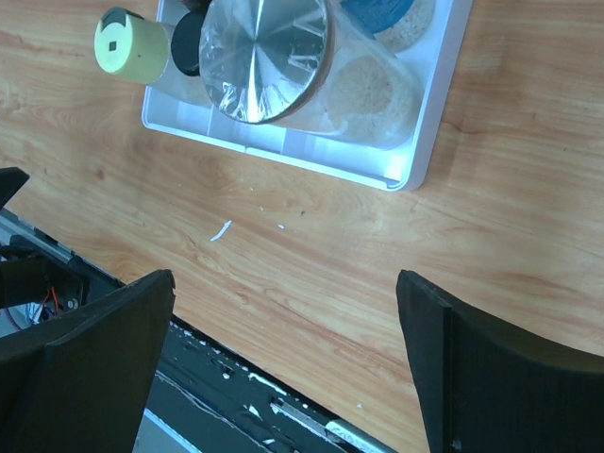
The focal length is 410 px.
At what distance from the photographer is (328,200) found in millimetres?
335

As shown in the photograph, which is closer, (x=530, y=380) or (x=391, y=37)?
(x=530, y=380)

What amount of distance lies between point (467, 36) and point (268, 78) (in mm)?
175

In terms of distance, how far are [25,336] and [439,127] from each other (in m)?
0.27

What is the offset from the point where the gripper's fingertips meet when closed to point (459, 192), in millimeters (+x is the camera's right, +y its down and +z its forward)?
(116, -42, 132)

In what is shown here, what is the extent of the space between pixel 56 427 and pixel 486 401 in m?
0.08

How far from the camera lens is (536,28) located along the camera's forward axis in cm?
25.1

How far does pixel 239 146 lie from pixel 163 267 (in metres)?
0.19

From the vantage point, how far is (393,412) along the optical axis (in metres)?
0.32

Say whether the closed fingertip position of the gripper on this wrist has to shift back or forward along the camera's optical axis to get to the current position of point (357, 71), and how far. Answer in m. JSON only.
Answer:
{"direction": "forward", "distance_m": 0.039}

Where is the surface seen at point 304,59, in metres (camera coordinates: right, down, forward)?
(0.001, -0.066, 0.160)

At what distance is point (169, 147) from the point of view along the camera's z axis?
1.411 ft

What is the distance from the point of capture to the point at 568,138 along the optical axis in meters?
0.25

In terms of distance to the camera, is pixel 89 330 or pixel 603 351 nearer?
pixel 89 330

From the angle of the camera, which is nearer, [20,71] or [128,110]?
[128,110]

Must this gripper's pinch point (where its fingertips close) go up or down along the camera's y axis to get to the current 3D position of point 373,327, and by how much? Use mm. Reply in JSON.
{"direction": "down", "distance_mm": 61}

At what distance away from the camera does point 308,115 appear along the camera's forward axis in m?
0.18

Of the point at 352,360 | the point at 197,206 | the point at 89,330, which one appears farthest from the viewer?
the point at 197,206

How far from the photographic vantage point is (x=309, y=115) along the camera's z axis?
0.604 feet

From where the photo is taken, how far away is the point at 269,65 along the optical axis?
168 millimetres

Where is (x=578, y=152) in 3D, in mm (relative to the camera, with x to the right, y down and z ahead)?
(167, -45, 243)

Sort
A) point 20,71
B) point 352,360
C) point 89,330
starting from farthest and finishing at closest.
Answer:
1. point 20,71
2. point 352,360
3. point 89,330

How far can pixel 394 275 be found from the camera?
0.31 meters

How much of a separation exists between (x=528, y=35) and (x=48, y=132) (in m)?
0.58

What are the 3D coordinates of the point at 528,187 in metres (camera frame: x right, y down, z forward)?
(0.145, -0.025, 0.258)

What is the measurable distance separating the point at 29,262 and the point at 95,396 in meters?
0.55

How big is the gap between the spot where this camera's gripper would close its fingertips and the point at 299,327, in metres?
0.22
